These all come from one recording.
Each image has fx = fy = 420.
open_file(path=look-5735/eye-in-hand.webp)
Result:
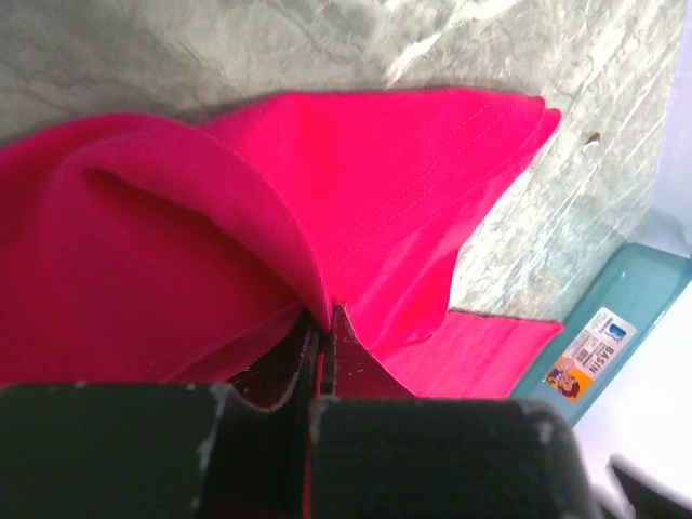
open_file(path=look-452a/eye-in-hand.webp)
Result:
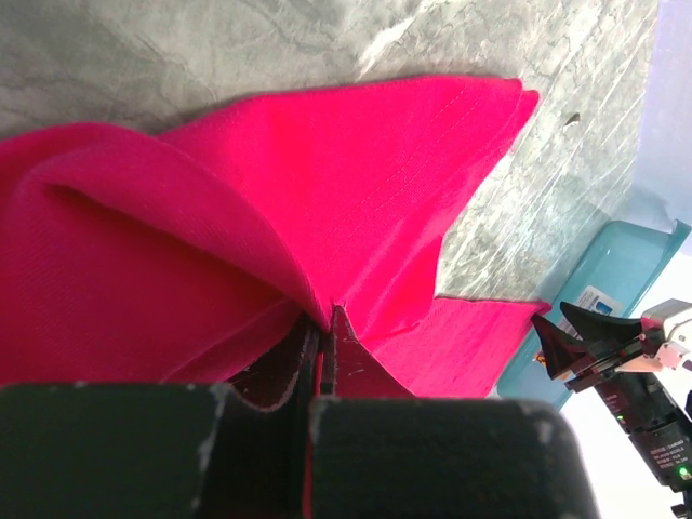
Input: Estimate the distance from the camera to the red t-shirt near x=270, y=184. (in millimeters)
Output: 108 millimeters
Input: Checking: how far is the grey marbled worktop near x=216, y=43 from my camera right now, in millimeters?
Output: 84 millimeters
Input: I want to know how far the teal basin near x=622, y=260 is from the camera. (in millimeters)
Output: 536 millimeters
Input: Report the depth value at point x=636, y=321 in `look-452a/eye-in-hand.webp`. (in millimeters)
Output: 436 millimeters
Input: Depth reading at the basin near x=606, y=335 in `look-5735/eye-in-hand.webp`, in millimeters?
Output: 533 millimeters
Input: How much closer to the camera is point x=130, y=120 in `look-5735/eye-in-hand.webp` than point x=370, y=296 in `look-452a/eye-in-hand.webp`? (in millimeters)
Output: 101 millimeters
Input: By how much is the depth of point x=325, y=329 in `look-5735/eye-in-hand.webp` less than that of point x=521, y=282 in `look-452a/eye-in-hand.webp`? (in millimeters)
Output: 276 millimeters
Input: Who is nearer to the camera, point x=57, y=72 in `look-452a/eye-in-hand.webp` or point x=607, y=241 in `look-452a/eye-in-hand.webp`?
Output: point x=57, y=72 in `look-452a/eye-in-hand.webp`
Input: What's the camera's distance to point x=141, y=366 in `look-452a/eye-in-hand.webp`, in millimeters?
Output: 106 millimeters
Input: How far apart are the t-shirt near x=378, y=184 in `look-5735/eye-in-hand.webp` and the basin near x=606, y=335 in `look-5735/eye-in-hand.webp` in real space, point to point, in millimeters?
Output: 525 millimeters
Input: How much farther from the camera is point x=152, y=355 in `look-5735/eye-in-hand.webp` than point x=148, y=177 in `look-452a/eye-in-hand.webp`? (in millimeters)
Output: 26 millimeters
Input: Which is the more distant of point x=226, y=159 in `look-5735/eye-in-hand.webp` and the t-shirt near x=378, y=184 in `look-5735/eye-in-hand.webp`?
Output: the t-shirt near x=378, y=184 in `look-5735/eye-in-hand.webp`
